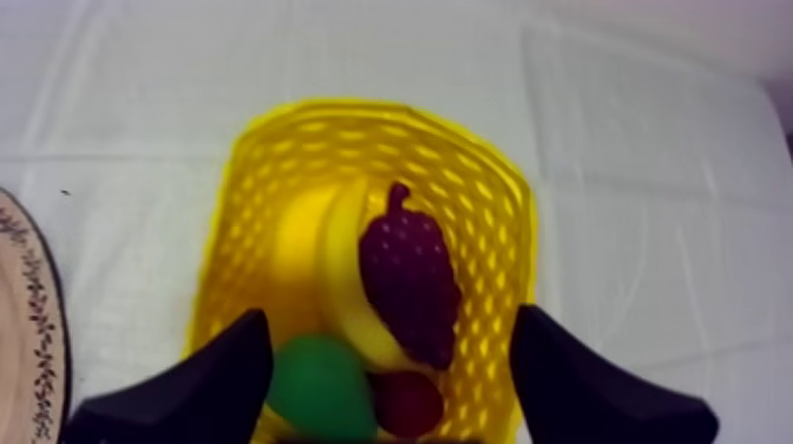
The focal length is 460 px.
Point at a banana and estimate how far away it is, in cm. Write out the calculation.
Location: (351, 314)
Opposite edges: (333, 199), (376, 369)
Span in pixels = √((376 - 333)² + (369 - 199)²) = 175 px
True span ≈ 11.9 cm
Depth = focal length · true span / span in pixels = 460 · 11.9 / 175 = 31.3 cm
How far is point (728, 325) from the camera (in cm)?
39.9
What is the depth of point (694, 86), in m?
0.48
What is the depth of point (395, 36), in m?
0.40
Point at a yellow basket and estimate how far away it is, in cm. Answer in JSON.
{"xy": [323, 142], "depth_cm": 27.4}
